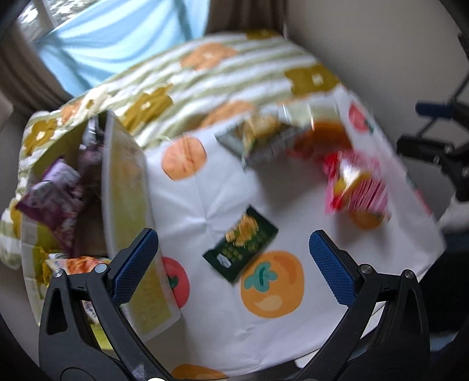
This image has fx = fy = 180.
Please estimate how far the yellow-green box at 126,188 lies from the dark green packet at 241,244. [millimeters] approximately 176 millimeters
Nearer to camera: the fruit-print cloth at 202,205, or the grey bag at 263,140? the grey bag
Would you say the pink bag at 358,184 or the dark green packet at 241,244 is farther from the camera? the dark green packet
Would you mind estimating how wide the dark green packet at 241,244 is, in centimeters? approximately 5.3 centimeters
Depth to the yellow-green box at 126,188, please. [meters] approximately 0.212 meters
